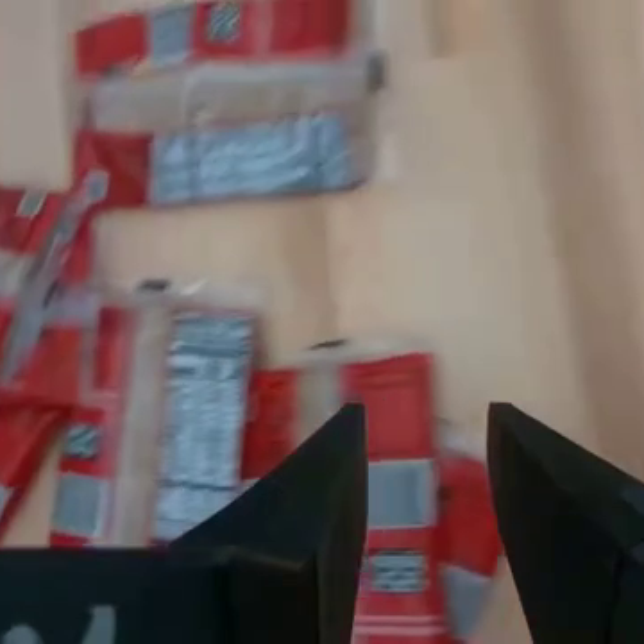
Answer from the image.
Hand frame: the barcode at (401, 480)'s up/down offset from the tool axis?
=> Shift 93 mm down to line up.
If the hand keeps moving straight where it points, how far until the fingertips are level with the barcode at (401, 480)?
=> About 114 mm along the axis.
